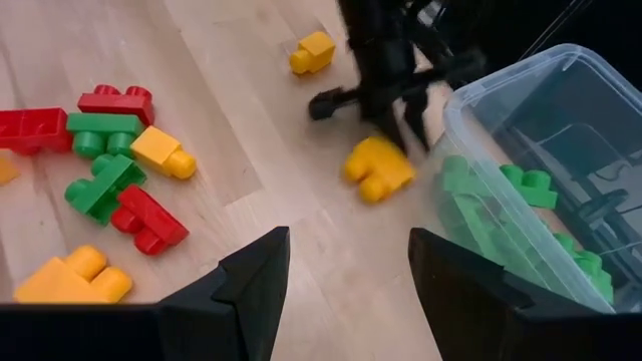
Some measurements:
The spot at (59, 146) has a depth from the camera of 320 millimeters.
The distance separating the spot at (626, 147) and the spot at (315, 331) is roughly 334 millimeters.
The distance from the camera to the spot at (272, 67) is 425 millimeters.
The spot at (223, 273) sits 69 millimeters from the camera.
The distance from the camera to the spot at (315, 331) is 301 millimeters.
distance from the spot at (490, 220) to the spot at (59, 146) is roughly 411 millimeters
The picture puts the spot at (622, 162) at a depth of 305 millimeters.
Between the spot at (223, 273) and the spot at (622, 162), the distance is 388 millimeters.
